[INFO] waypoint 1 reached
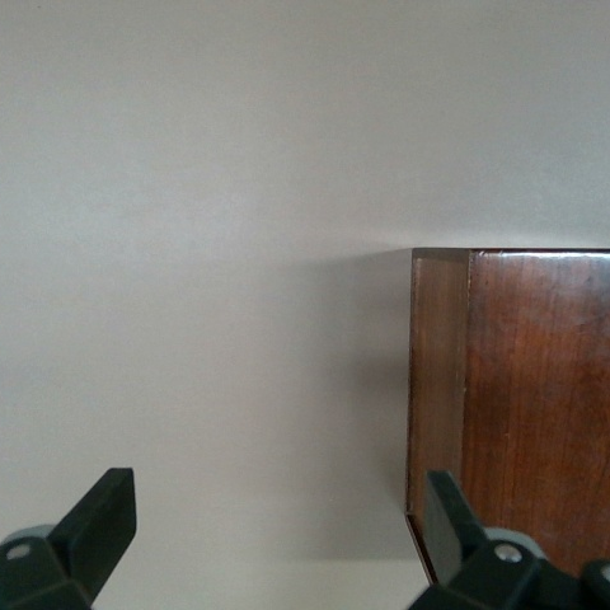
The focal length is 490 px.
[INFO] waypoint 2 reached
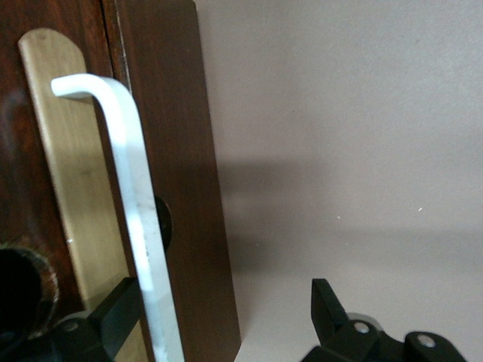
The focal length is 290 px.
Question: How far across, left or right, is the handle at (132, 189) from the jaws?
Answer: 0.036 metres to the left

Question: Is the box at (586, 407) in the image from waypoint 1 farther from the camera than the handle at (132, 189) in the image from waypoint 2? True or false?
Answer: True

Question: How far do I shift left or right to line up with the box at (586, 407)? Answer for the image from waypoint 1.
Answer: 0.236 metres to the right

